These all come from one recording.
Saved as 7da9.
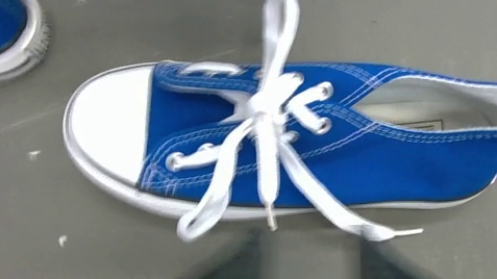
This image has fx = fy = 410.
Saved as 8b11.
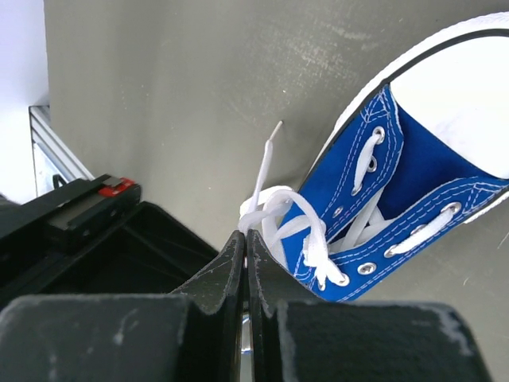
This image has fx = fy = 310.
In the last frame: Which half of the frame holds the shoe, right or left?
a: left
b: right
b
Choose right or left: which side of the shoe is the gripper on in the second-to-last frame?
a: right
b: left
a
